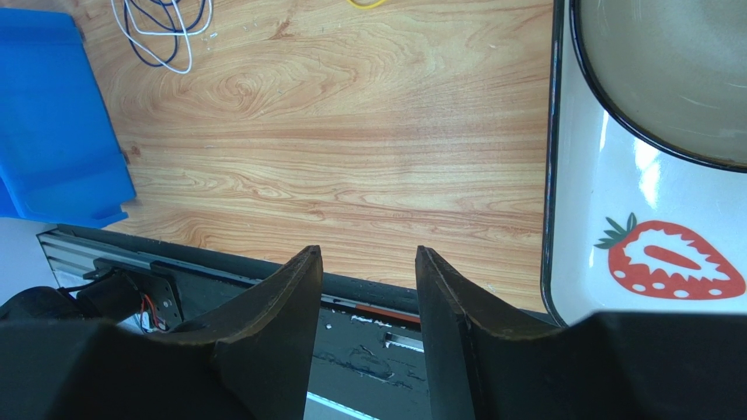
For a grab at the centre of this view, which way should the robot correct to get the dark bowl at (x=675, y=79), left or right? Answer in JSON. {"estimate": "right"}
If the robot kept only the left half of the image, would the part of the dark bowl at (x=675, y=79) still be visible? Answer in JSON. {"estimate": "no"}
